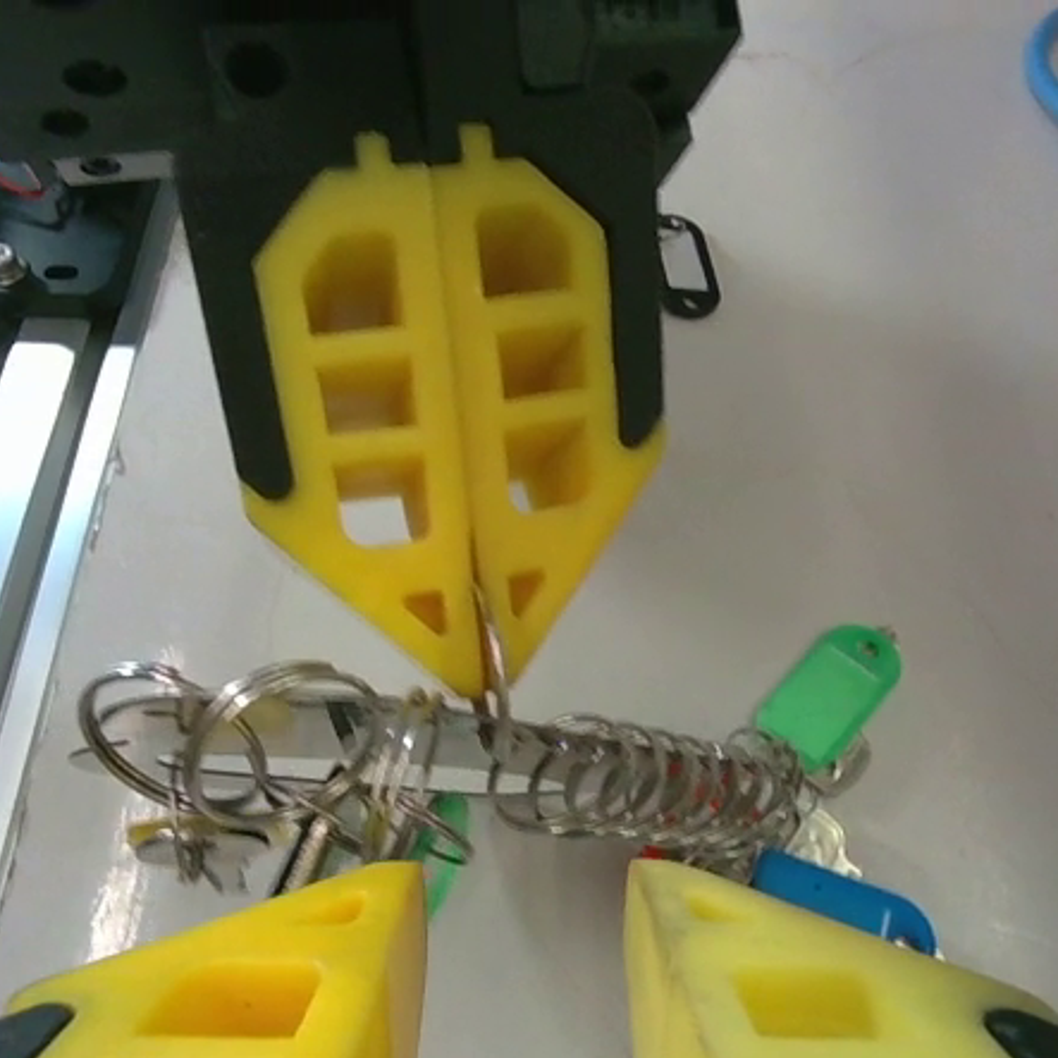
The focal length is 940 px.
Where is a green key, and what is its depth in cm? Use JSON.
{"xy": [817, 710], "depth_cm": 23.9}
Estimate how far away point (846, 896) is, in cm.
19.4
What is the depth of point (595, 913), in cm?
21.6
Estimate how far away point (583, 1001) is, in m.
0.21
